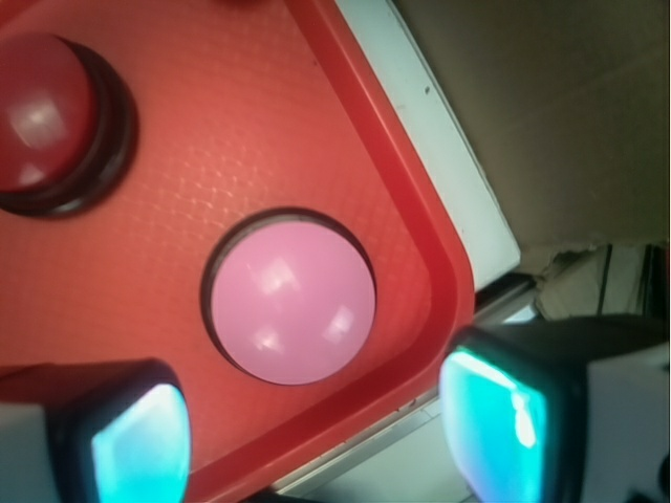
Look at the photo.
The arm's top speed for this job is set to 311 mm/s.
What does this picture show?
A red tray holds a pink dome-shaped button and a red one, with two gripper fingers that have glowing blue-green tips at the bottom.

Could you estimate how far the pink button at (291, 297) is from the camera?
15 centimeters.

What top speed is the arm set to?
311 mm/s

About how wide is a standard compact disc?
A standard compact disc is about 12 centimetres across.

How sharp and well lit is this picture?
It is a little soft and hazy, with bright reflections on the shiny surfaces.

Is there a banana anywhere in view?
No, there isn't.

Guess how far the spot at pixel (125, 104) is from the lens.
16 centimeters.

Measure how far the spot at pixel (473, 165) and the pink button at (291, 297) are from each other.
14 centimeters.

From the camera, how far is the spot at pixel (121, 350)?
17 centimeters.

